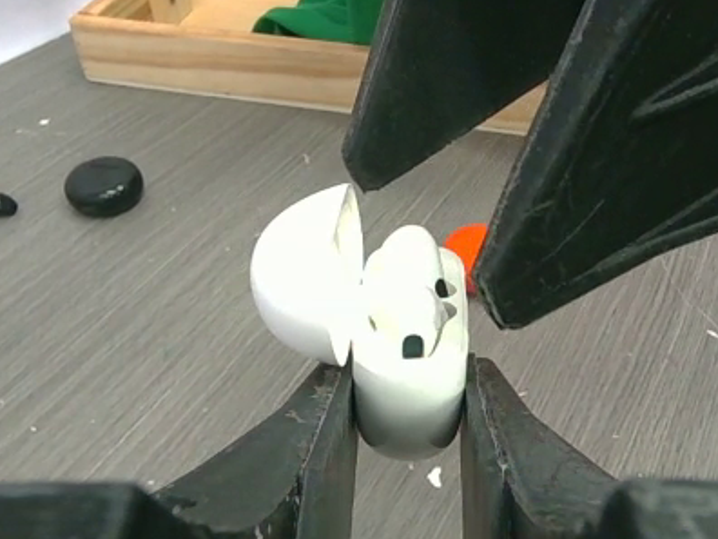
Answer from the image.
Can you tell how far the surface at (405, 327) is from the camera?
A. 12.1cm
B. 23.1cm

A.

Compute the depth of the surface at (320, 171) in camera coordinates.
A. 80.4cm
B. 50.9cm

B.

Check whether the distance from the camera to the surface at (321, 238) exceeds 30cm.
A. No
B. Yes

A.

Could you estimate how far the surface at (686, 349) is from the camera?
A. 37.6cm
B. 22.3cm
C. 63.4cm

A.

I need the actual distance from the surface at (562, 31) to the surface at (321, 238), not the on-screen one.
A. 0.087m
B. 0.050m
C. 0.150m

A.

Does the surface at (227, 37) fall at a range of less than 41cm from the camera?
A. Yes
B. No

B.

